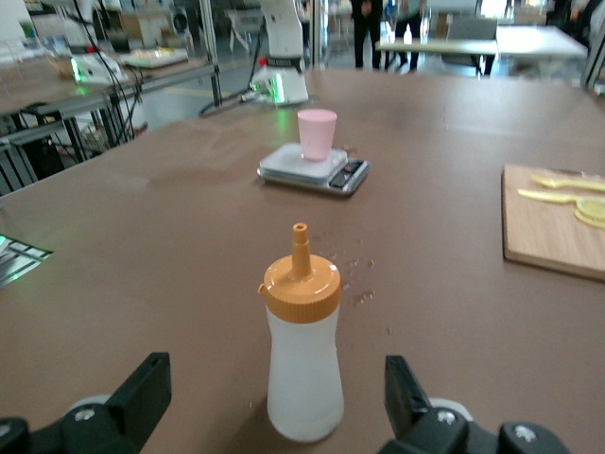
### Suppose someone stood far beyond both objects, looking straight back toward the camera. Which would be farther from them, the bottle at (303, 369) or the pink cup?
the bottle

### A robot reported the pink cup as the more distant object compared with the bottle at (303, 369). Was that report accurate?
yes

